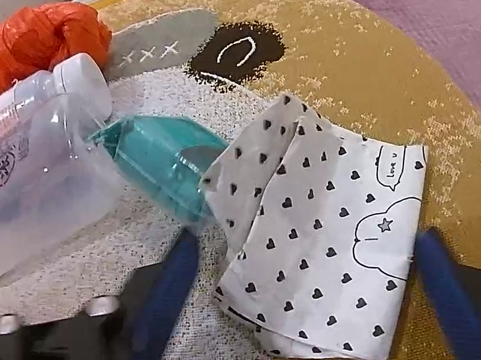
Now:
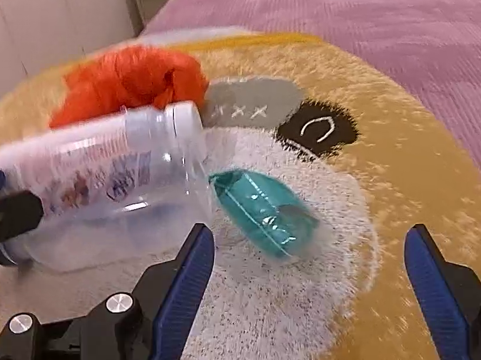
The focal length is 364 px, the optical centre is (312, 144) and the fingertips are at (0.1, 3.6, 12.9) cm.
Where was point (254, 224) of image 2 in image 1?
[153, 183]
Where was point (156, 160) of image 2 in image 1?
[39, 128]
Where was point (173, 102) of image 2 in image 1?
[65, 59]
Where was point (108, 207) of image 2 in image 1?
[1, 196]
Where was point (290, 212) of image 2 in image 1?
[199, 156]
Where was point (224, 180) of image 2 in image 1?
[114, 136]
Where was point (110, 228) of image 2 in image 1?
[23, 221]
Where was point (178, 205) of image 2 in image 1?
[78, 178]
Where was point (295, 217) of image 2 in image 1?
[207, 162]
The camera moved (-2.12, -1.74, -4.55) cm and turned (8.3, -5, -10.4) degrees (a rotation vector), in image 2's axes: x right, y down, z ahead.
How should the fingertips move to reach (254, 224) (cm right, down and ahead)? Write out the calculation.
In image 1: (153, 183)
Lens distortion: too large to triangulate
Depth ~ 16.3 cm
Right of the camera ~ -2.7 cm
Down from the camera ~ 3.7 cm
From the fingertips = (right, down, depth) - fingertips = (-2.7, 3.7, 16.3) - (0.1, 3.6, 12.9) = (-2.8, 0.1, 3.4) cm
Is that point where the fingertips would close? no
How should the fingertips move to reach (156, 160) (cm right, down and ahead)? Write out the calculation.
In image 1: (39, 128)
Lens distortion: too large to triangulate
Depth ~ 17.4 cm
Right of the camera ~ -8.0 cm
Down from the camera ~ 0.9 cm
From the fingertips = (right, down, depth) - fingertips = (-8.0, 0.9, 17.4) - (0.1, 3.6, 12.9) = (-8.1, -2.7, 4.5) cm
Is that point where the fingertips would close? no
